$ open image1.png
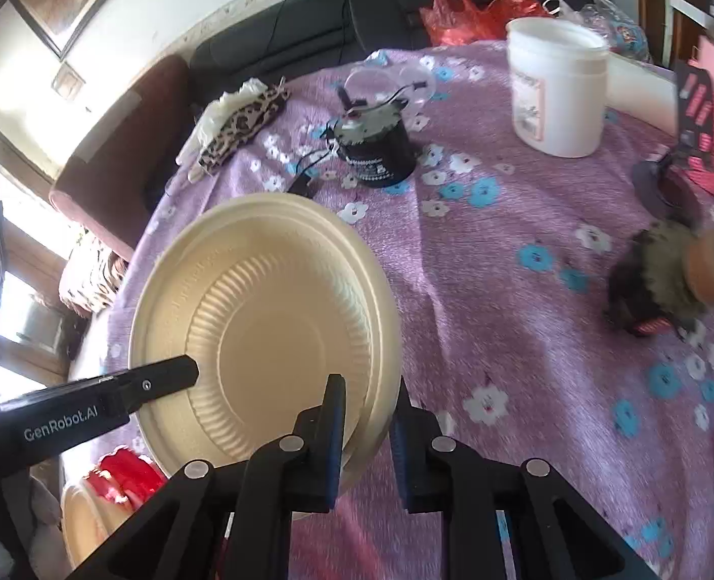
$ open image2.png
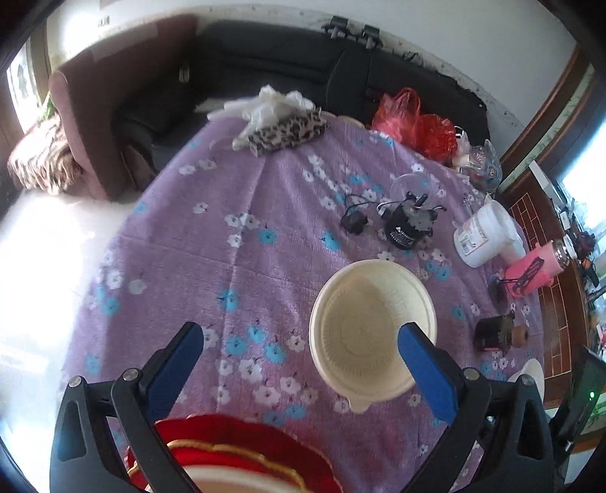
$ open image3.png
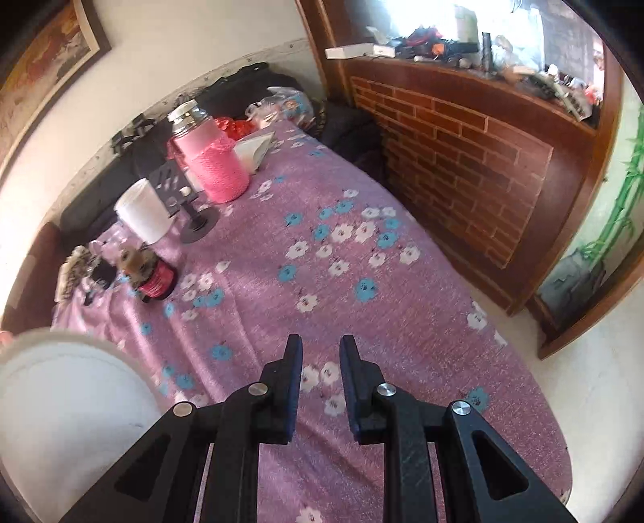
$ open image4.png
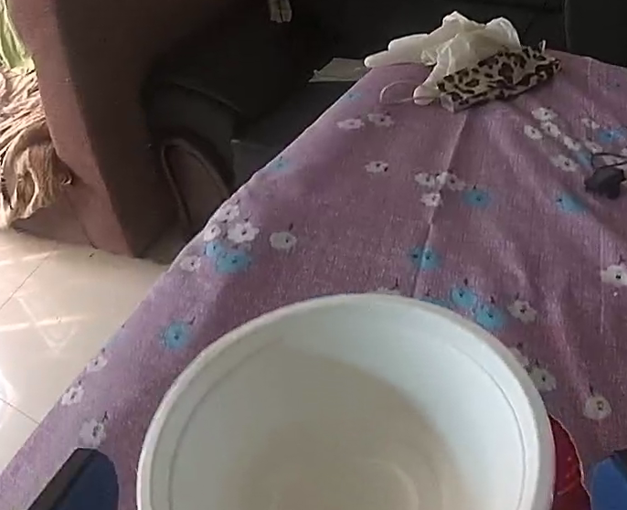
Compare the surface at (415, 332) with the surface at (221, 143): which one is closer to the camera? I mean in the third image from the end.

That's the surface at (415, 332).

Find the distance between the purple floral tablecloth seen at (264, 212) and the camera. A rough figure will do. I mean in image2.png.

Somewhere near 0.30 metres.

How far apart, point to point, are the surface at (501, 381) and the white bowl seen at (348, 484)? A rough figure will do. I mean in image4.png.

Around 0.09 metres.

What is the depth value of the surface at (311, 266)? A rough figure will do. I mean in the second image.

It's roughly 0.28 metres from the lens.

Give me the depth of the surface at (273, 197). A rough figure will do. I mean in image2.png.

Roughly 0.32 metres.

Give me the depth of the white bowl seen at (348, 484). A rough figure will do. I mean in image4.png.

That's 0.24 metres.

